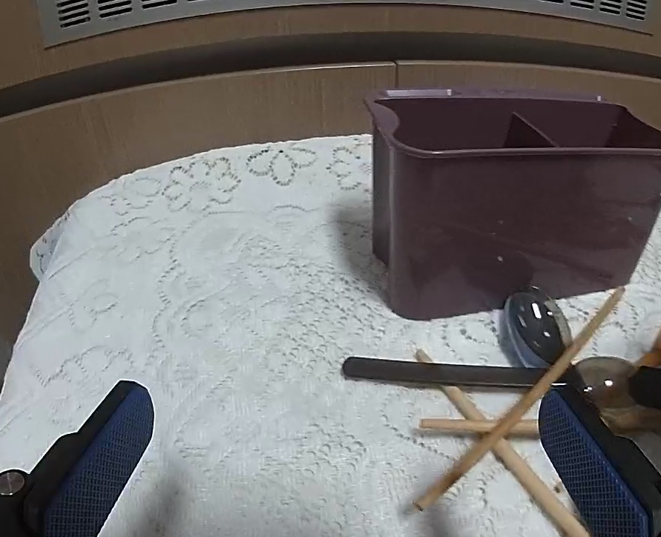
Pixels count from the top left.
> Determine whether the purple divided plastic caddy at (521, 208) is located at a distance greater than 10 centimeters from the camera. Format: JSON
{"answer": true}
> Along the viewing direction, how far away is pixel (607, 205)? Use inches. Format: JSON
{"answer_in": 8.8}
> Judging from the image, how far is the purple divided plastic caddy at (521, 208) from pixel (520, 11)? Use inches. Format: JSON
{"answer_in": 9.6}
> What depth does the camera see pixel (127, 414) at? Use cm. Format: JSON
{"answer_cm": 9.6}
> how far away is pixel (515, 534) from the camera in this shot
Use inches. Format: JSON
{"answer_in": 6.3}
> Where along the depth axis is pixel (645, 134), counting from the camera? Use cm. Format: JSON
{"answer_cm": 23.8}
